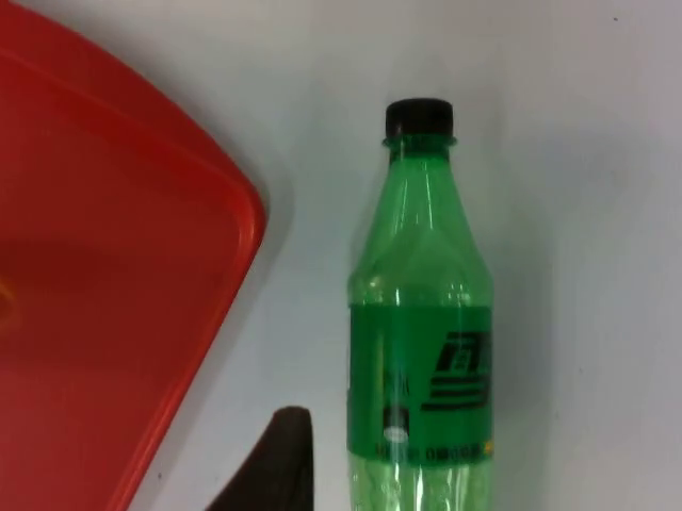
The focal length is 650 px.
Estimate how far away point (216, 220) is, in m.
0.295
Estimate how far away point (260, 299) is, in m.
0.300
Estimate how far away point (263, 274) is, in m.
0.301
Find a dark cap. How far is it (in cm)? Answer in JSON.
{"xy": [420, 116], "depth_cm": 26.1}
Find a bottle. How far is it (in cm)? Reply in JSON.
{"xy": [420, 286], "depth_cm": 24.4}
